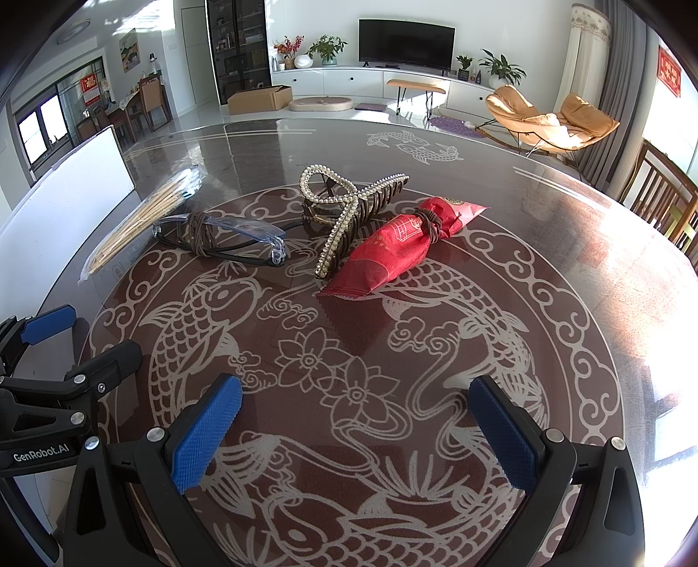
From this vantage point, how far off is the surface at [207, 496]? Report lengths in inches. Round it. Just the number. 3
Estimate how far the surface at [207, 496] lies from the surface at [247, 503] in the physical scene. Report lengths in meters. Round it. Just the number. 0.02
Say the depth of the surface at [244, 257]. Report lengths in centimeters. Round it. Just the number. 15
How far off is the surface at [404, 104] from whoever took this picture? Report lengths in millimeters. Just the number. 1986
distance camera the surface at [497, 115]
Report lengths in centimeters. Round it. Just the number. 118
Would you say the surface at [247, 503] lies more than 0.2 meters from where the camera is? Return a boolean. false
